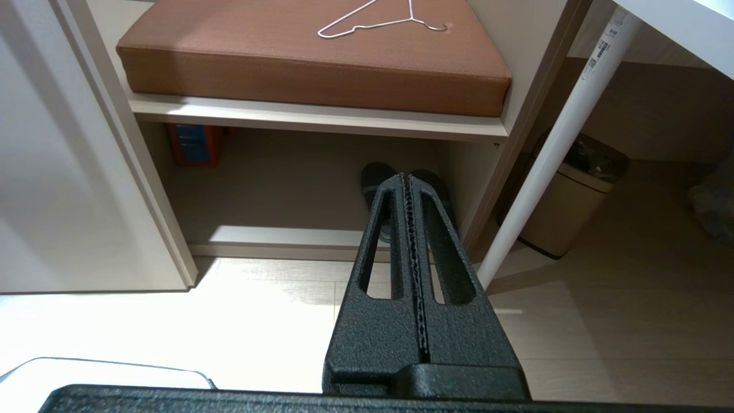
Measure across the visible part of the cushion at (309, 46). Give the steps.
Actual span ≈ 66.3 cm
Endpoints: (124, 34), (502, 60)
Span in the image = sqrt((502 - 124)^2 + (60 - 34)^2) = 379 px
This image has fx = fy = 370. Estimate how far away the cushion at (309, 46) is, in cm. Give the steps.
Distance = focal length * actual span / span in the image = 370 * 66.3 / 379 = 64.7 cm
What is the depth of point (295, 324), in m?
0.832
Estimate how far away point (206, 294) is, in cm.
85.9
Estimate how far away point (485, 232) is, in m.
1.031
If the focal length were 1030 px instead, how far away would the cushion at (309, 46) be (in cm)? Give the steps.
Distance = focal length * actual span / span in the image = 1030 * 66.3 / 379 = 180.2 cm
